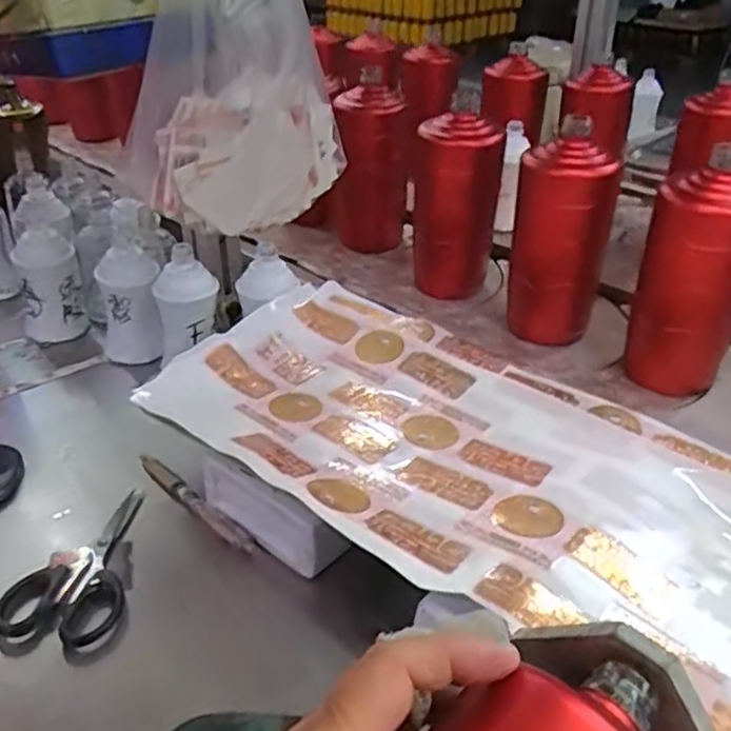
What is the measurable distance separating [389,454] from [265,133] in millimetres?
273

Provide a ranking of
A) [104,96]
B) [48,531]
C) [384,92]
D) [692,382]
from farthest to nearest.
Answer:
[104,96]
[384,92]
[692,382]
[48,531]

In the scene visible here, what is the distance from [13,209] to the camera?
2.473 ft

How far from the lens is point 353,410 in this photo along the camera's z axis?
1.706ft

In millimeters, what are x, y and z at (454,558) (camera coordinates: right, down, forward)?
(49, 106, 384)

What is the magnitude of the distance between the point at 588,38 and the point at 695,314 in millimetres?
605

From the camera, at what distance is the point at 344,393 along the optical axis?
54.0 cm

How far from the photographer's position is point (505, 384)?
21.03 inches

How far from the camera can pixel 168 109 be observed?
1.721 feet

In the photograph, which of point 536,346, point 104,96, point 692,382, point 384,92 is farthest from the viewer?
point 104,96

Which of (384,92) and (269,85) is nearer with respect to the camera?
(269,85)

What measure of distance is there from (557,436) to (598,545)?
0.346ft

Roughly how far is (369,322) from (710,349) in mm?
278

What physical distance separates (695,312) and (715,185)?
0.309ft

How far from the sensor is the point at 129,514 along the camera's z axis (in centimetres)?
49.3

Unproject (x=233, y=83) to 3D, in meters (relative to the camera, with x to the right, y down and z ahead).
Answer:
(-0.101, -0.216, 0.535)

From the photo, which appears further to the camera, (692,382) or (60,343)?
(60,343)

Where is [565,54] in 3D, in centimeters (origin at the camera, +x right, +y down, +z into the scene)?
(31.1, -48.5, 109.1)

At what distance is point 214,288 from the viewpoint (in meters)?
0.619

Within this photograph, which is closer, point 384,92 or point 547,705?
point 547,705

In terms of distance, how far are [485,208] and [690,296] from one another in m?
0.224

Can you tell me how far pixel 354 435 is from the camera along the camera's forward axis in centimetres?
49.6

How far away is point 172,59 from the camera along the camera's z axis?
1.663 ft
